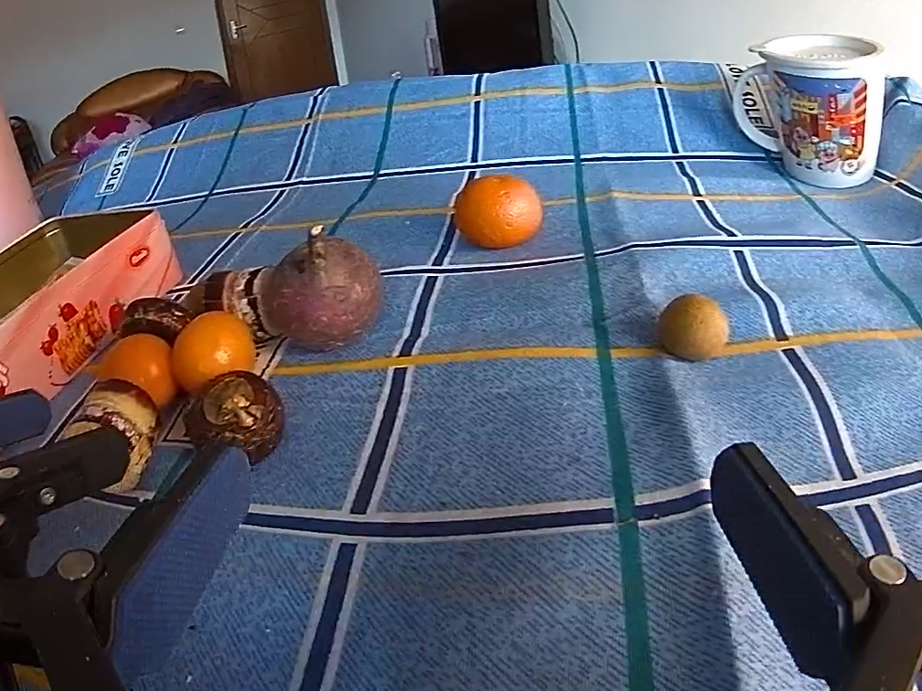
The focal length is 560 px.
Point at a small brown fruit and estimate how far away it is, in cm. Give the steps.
Position in the image: (694, 327)
Opposite edges: (692, 293), (692, 361)
Span in the image = 361 - 293 = 68 px
True span ≈ 2.5 cm
Depth = focal length * true span / span in the image = 560 * 2.5 / 68 = 20.6 cm
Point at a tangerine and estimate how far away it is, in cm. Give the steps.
Position in the image: (497, 210)
Opposite edges: (453, 211), (543, 211)
Span in the image = 543 - 453 = 90 px
True span ≈ 4.8 cm
Depth = focal length * true span / span in the image = 560 * 4.8 / 90 = 29.9 cm
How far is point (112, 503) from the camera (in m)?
0.16
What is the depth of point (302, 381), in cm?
21.9
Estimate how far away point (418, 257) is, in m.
0.31
